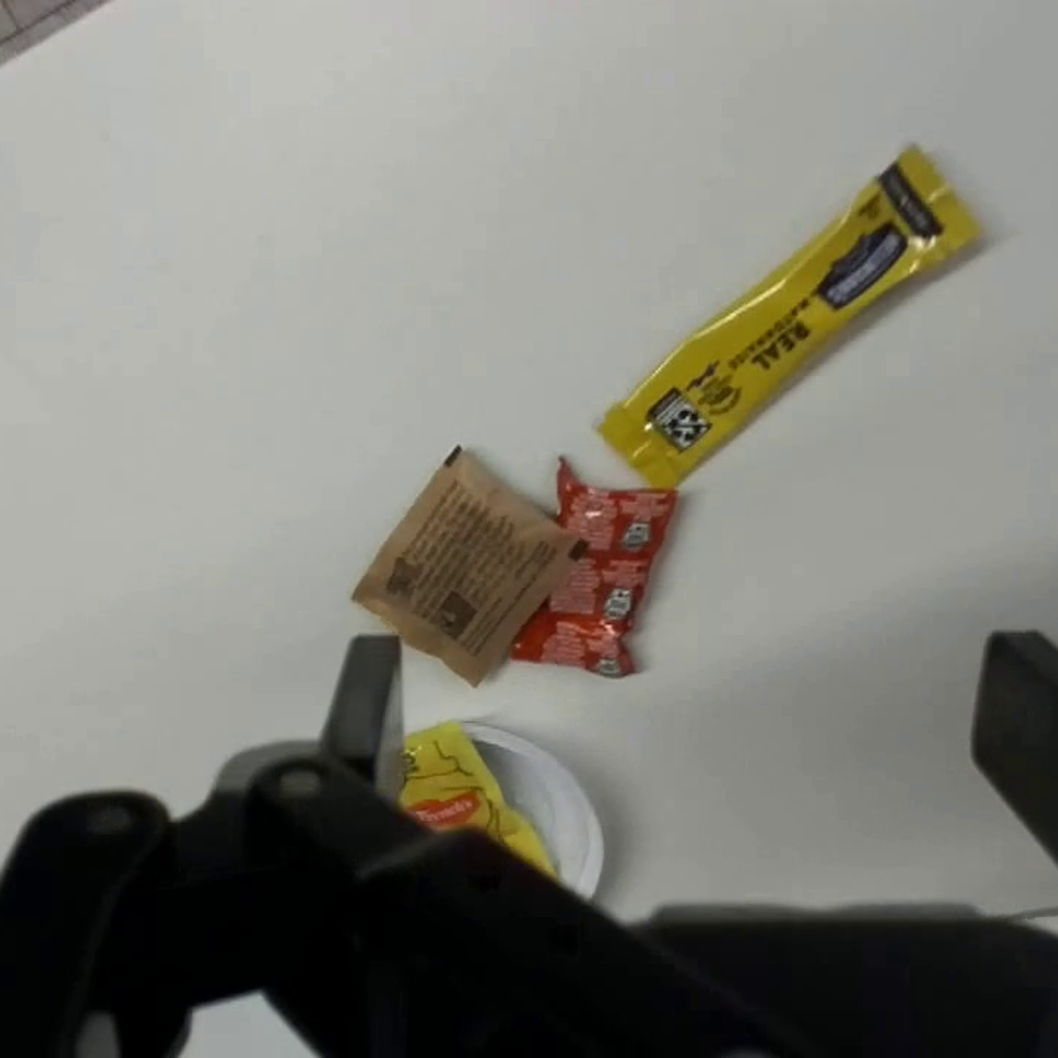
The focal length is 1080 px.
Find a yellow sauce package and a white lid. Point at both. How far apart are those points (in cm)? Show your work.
Yellow sauce package: at (907, 225), depth ≈ 27.2 cm
White lid: at (541, 788), depth ≈ 34.9 cm
Difference in the image plane ≈ 18.3 cm
Depth difference = 34.9 - 27.2 = 7.7 cm
Total distance = sqrt(difference in the image plane^2 + depth difference^2) = sqrt(18.3^2 + 7.7^2) = 19.9 cm
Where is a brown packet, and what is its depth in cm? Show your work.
Location: (476, 553)
Edge pixels: (401, 520), (529, 616)
Size in the image = sqrt((529 - 401)^2 + (616 - 520)^2) = 160 px
Physical size ≈ 4.8 cm
Depth = focal length * physical size / size in the image = 1080 * 4.8 / 160 = 32.4 cm
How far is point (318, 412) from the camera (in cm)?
31.3
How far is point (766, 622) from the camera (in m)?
0.327
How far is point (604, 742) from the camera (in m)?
0.347
